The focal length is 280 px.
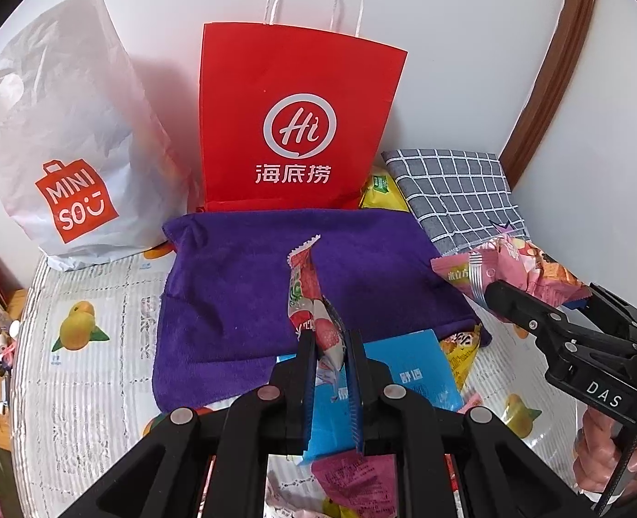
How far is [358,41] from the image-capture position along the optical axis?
23.2 centimetres

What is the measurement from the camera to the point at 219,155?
29.6 centimetres

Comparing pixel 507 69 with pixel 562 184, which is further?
pixel 562 184

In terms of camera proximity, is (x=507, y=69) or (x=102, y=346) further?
(x=507, y=69)

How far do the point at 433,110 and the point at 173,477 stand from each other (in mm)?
577

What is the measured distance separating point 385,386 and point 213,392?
7.84 inches

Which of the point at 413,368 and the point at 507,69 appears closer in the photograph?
the point at 413,368

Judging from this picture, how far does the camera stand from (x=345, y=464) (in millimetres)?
164

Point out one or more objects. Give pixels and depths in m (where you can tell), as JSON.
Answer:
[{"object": "red paper bag", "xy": [297, 121], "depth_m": 0.289}, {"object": "purple cloth", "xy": [242, 296], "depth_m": 0.309}, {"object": "white Miniso bag", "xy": [63, 149]}, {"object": "fruit-print cover", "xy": [81, 328]}]

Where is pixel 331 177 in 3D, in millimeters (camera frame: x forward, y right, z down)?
(363, 17, -107)

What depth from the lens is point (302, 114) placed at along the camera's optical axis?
28.3 centimetres

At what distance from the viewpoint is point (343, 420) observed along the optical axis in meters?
0.184

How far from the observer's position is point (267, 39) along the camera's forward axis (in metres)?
0.209

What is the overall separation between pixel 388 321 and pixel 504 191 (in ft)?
1.544

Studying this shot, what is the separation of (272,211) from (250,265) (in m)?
0.081

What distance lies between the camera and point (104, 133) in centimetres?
18.4

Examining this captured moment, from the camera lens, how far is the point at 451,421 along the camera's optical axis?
0.206ft

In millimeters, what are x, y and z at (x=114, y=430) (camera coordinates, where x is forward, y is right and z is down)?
(175, -193, 158)
